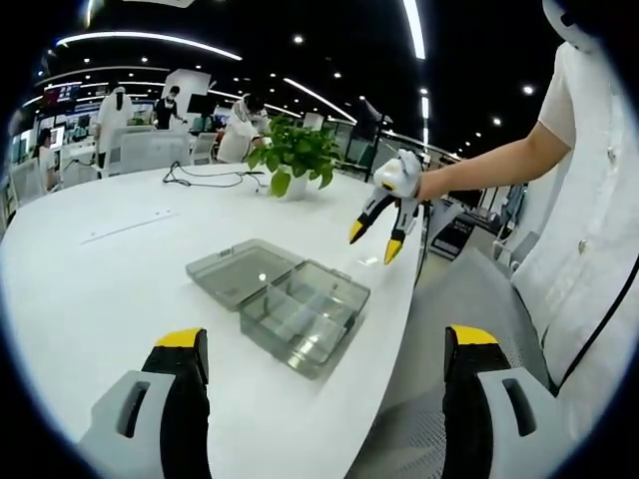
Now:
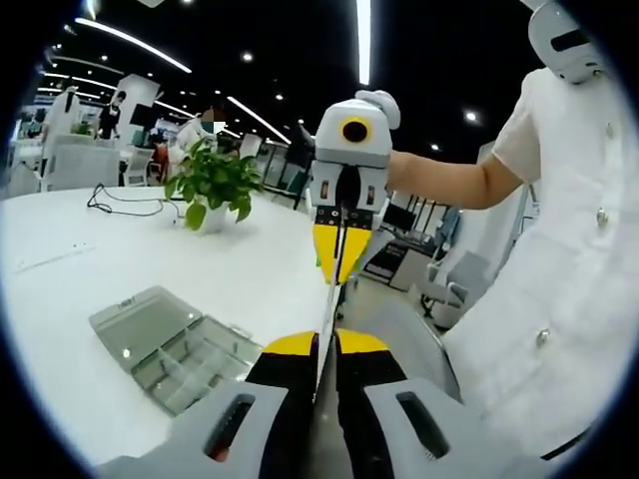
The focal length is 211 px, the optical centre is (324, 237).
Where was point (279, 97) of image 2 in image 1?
[337, 75]
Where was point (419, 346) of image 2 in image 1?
[494, 286]
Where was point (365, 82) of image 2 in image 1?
[422, 56]
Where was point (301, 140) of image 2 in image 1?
[365, 115]
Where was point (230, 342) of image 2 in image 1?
[330, 283]
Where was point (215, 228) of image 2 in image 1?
[297, 195]
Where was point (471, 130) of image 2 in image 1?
[530, 101]
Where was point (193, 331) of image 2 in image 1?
[297, 273]
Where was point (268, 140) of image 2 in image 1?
[330, 117]
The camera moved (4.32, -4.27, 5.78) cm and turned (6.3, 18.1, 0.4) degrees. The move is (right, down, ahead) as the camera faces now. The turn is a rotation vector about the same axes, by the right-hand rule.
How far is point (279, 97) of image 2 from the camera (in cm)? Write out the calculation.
Same point in image 1: (337, 75)
Lens distortion: too large to triangulate
Depth ≈ 381.6 cm
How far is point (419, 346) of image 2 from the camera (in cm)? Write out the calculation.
Same point in image 1: (494, 286)
Lens distortion: too large to triangulate
Depth ≈ 22.6 cm
